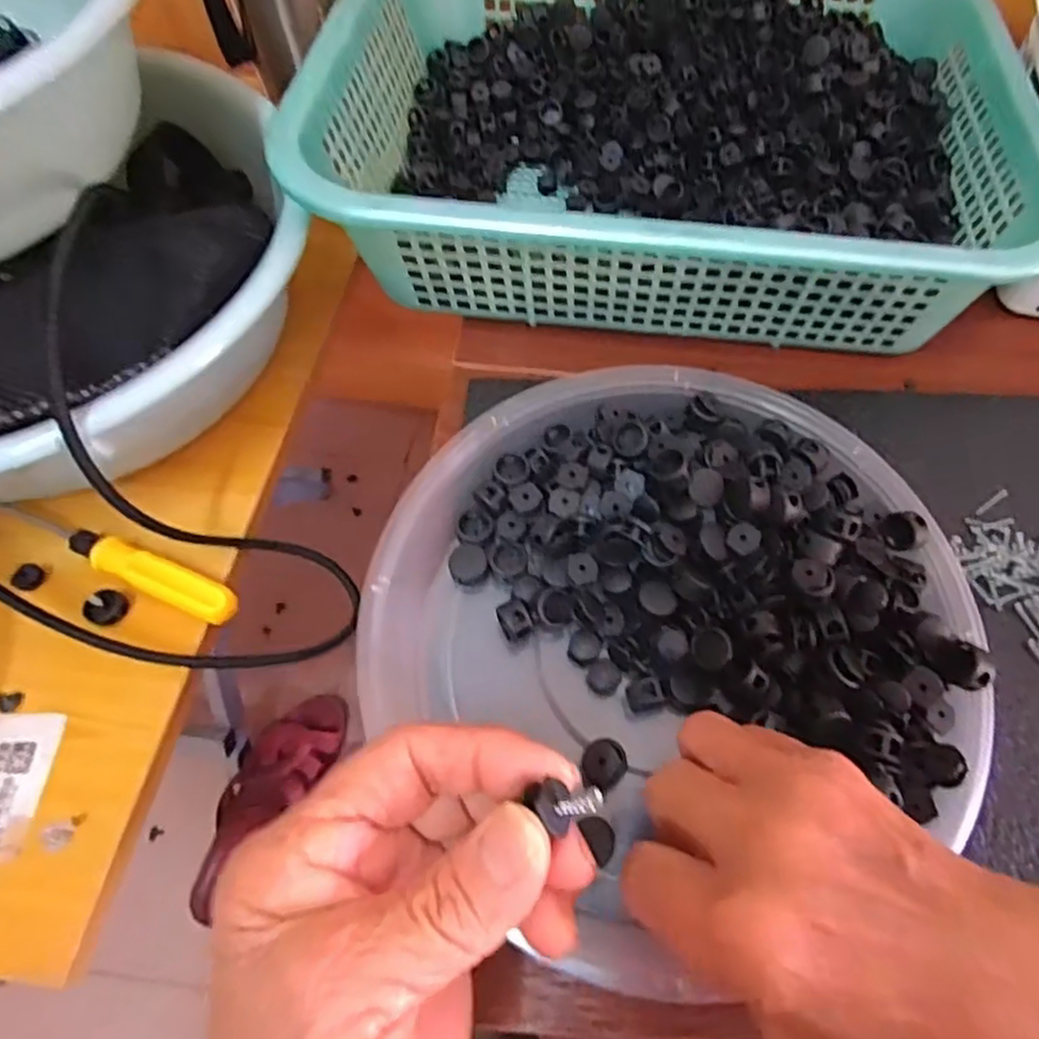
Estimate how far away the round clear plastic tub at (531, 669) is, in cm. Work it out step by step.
Edges: (355, 693), (994, 693)
Real size ≈ 26.4 cm
Size in the image = 994 − 355 = 639 px
Focal length ≈ 680 px
Depth = focal length × real size / size in the image = 680 × 26.4 / 639 = 28.1 cm
